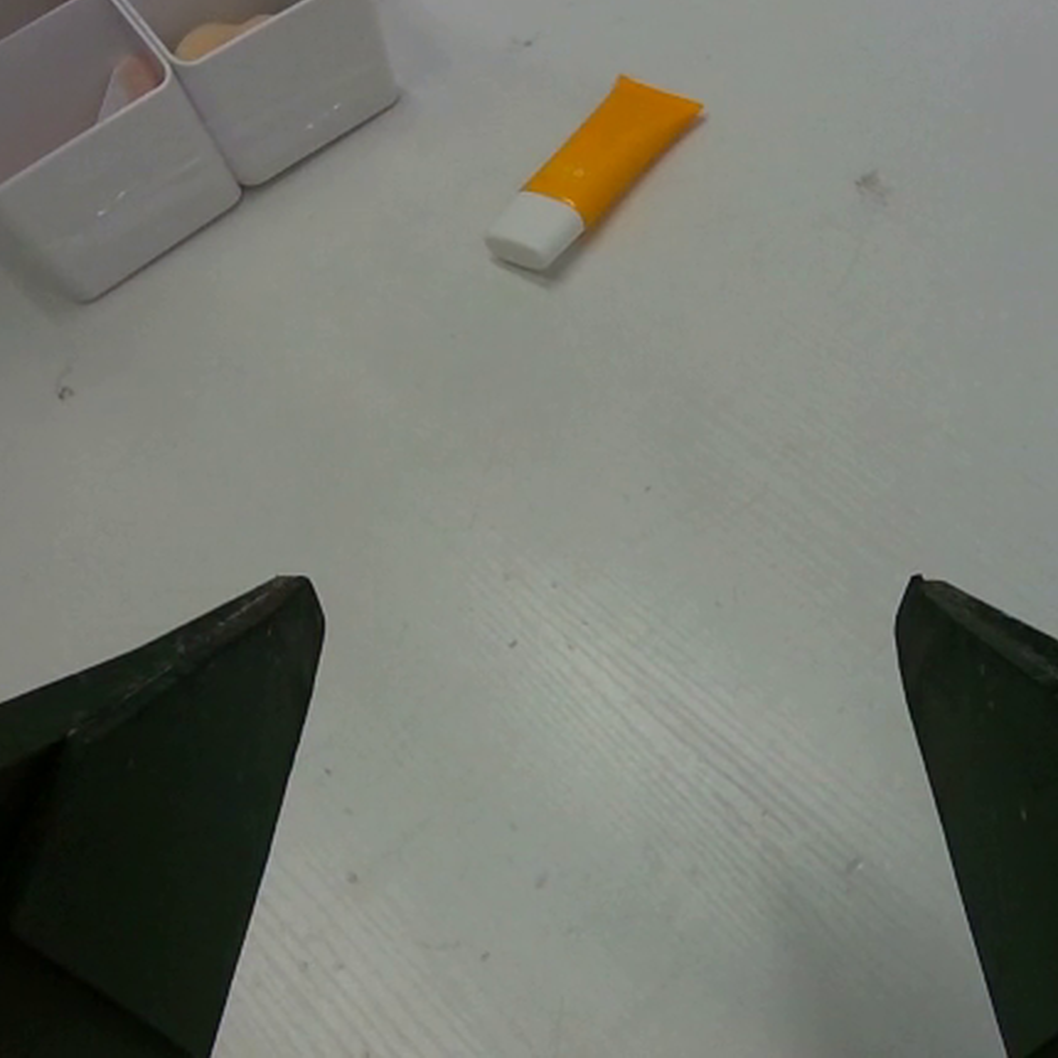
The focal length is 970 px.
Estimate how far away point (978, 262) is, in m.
0.39
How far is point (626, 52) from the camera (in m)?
0.47
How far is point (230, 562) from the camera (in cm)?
35.9
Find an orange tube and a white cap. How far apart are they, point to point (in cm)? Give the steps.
Orange tube: pixel (640, 121), depth ≈ 42.9 cm
White cap: pixel (530, 234), depth ≈ 39.7 cm
Gap in the image plane ≈ 7.4 cm
Depth gap = 42.9 - 39.7 = 3.2 cm
Total distance = √(gap in the image plane² + depth gap²) = √(7.4² + 3.2²) = 8.1 cm
